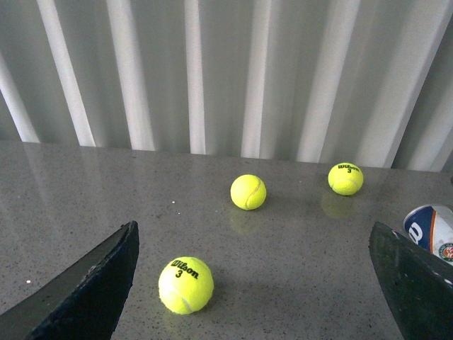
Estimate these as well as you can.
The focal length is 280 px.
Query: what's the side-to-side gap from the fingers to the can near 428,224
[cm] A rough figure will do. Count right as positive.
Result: 29
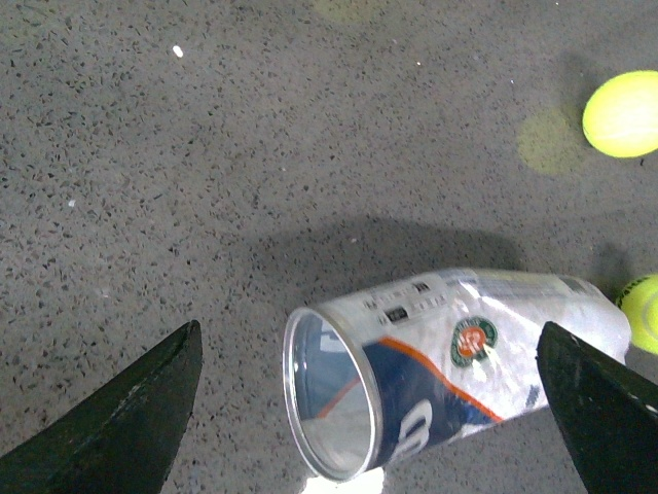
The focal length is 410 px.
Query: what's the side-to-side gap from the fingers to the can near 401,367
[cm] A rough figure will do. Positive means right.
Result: 2
